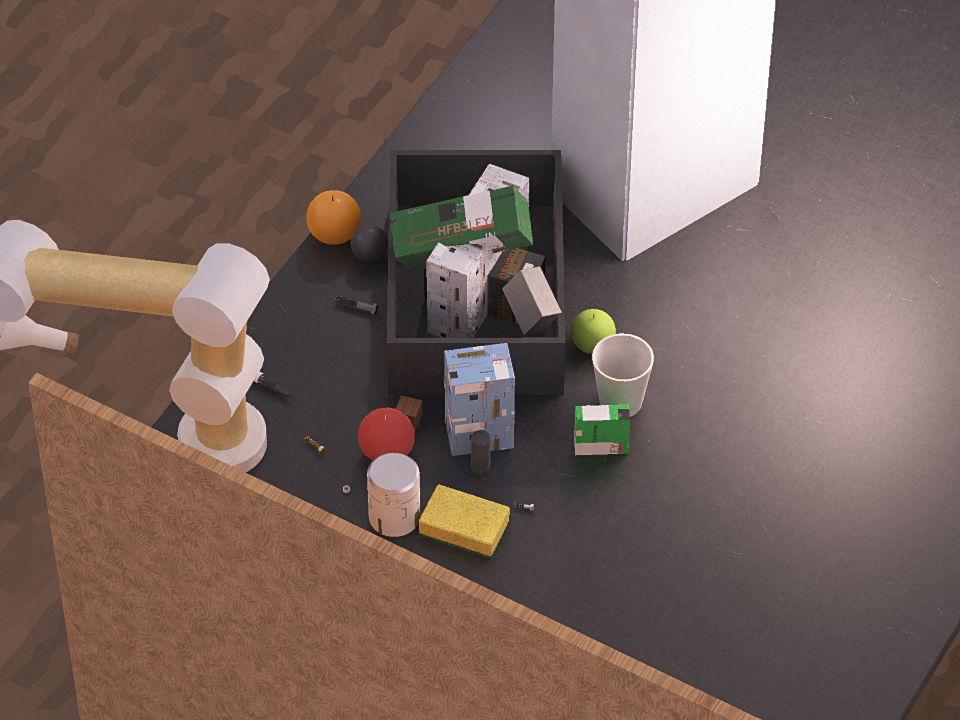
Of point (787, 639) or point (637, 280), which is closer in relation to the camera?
point (787, 639)

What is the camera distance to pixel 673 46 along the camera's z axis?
5.208 metres

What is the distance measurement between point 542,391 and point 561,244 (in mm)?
223

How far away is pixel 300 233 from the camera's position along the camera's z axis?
6.779m

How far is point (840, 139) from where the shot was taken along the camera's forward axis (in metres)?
5.671

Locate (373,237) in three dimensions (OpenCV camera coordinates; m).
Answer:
(-0.161, -0.186, 5.470)

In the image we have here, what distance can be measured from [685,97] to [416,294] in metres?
0.513

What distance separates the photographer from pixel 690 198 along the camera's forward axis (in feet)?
18.082

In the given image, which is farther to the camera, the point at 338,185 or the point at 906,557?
the point at 338,185

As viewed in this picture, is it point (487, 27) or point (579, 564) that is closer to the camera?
point (579, 564)

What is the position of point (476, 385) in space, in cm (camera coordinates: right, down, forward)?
(-0.5, 3.6, 515.5)

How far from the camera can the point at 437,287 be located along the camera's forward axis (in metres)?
5.325

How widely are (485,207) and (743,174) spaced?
1.572ft

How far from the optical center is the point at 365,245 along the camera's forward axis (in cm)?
546.9

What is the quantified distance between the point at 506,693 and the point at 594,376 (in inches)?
27.99

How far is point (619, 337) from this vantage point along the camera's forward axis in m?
5.287

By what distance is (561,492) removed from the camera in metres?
5.233
